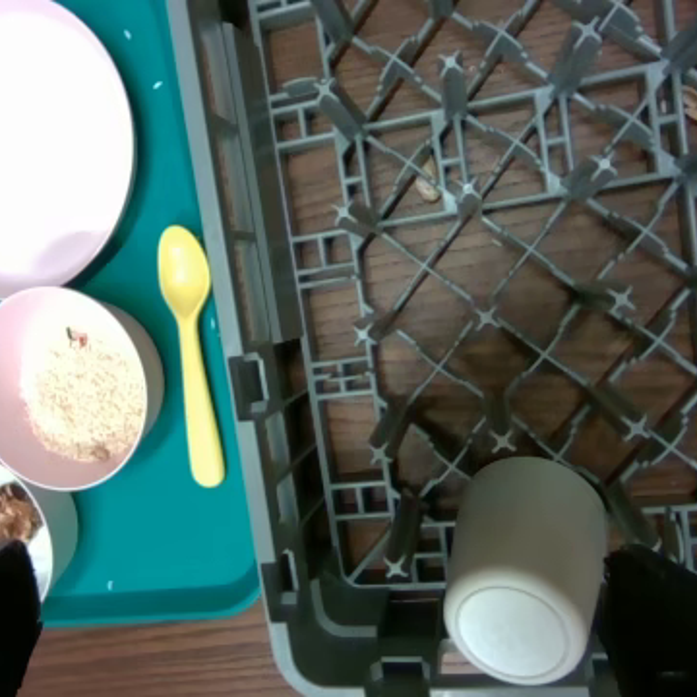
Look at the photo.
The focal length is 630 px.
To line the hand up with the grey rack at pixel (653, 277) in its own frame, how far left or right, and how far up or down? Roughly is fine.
Right by 0.17 metres, then down by 0.03 metres.
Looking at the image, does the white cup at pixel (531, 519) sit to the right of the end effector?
Yes.
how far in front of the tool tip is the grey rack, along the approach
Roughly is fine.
0.23 metres.
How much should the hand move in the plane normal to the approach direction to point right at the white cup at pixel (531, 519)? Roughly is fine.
Right by 0.09 metres, then down by 0.11 metres.
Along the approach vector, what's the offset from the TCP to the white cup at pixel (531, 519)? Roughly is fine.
0.15 metres.
